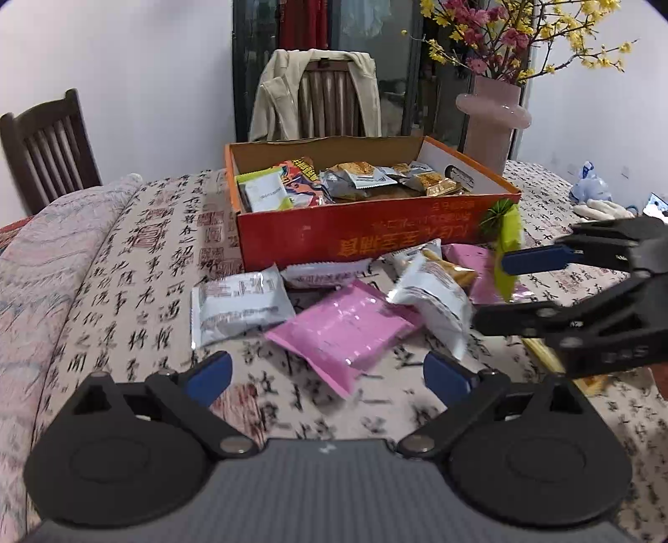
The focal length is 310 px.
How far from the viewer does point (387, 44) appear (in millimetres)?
1823

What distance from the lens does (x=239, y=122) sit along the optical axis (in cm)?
150.9

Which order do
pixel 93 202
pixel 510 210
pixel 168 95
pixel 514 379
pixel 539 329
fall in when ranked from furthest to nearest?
pixel 168 95 → pixel 93 202 → pixel 510 210 → pixel 514 379 → pixel 539 329

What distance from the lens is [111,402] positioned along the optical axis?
6.4cm

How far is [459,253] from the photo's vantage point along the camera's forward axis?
293 mm

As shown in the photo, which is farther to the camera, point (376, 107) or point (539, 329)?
point (376, 107)

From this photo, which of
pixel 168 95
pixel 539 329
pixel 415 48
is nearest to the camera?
pixel 539 329

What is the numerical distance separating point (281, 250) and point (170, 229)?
0.564 feet

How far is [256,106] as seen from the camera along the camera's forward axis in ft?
3.267

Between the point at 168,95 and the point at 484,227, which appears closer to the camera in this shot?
the point at 484,227

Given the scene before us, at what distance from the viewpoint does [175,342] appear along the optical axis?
8.54 inches

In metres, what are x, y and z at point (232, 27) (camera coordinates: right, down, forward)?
(-0.512, -1.327, 1.212)

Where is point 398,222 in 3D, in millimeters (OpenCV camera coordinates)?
(65, -50, 282)

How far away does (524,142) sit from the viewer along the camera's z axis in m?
2.204

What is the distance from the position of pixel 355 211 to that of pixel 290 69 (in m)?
0.975

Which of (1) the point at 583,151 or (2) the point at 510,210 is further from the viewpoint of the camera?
(1) the point at 583,151

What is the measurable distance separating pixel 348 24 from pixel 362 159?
201.0 cm

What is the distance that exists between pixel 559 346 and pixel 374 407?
120mm

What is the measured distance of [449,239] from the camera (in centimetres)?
32.1

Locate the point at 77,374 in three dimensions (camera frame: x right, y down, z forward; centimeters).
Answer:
(-20.0, 7.8, 18.0)

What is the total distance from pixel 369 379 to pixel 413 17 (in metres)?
2.230

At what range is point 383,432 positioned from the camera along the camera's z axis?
0.173 metres

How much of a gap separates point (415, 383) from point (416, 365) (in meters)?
0.015
